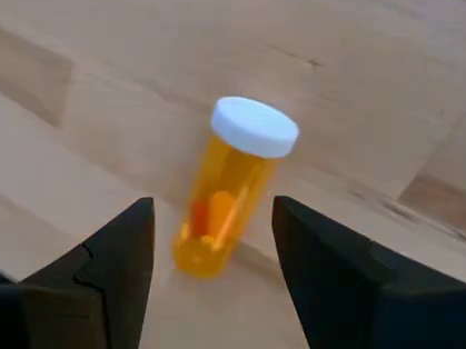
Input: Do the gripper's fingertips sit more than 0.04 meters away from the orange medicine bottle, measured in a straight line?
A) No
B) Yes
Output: A
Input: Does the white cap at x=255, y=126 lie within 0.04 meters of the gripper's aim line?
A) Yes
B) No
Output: A
